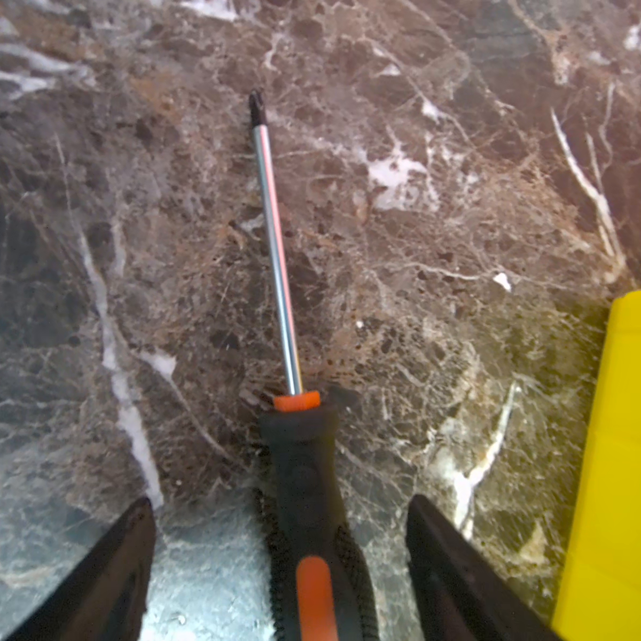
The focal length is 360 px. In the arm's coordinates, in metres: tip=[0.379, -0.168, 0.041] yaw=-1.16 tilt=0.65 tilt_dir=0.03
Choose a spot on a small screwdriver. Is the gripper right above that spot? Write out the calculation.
Small screwdriver: pixel (299, 444)
Where the gripper would land: (254, 485)
Gap right in the image ≈ 0.009 m
Gap up in the image ≈ 0.017 m
Image right, in the arm's axes = (cos(yaw), sin(yaw)) = (cos(-1.16), sin(-1.16)) = (0.399, -0.917)
Image up, in the arm's axes = (-sin(yaw), cos(yaw)) = (0.917, 0.399)
Move = gap right * image right + gap up * image up = 0.009 * (0.399, -0.917) + 0.017 * (0.917, 0.399) = (0.019, -0.001) m
New position = tip + move = (0.379, -0.168) + (0.019, -0.001) = (0.398, -0.169) m
Length of the move = sqrt(0.019^2 + (-0.001)^2) = 0.019 m
Lined up (within 0.02 m)? 0.019 < 0.02, so yes
